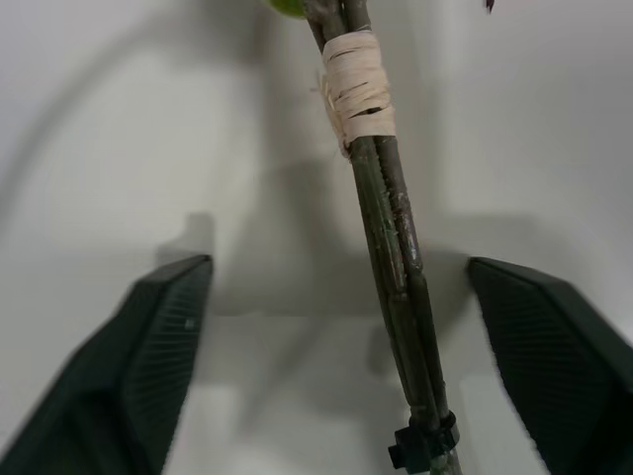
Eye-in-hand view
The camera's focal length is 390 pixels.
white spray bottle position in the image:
White spray bottle not found
tape wrap (x, y):
(357, 91)
